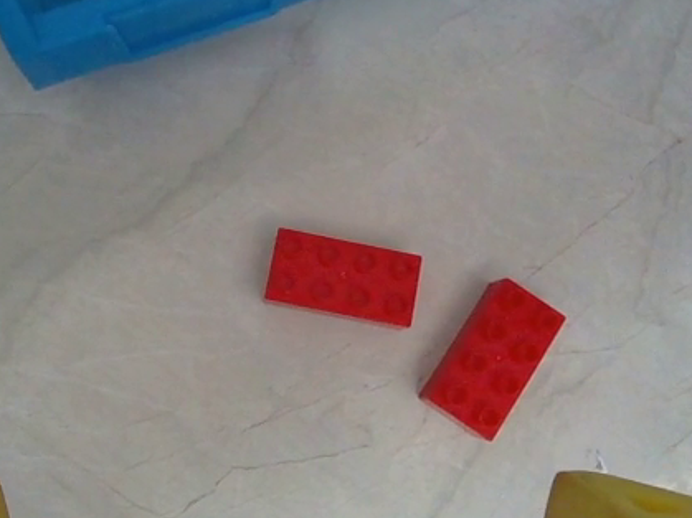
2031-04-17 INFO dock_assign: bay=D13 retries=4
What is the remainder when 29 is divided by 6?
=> The remainder is 5, because 6 times 4 is 24 and 29 minus 24 is 5.
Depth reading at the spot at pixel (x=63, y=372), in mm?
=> 272
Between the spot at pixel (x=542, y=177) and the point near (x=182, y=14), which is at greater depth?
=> spot at pixel (x=542, y=177)
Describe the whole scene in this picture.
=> Two red toy bricks with studs on top lie at different angles on a pale, marbled surface with thin veins. Part of a blue plastic object shows at the top left. Yellow pieces, probably the gripper's fingers, poke in at the bottom corners.
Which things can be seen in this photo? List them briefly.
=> Two red toy bricks, part of a blue plastic object, yellow gripper tips and a marbled surface.
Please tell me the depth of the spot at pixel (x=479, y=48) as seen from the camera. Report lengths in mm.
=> 326
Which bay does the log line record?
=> The log line records bay D13.
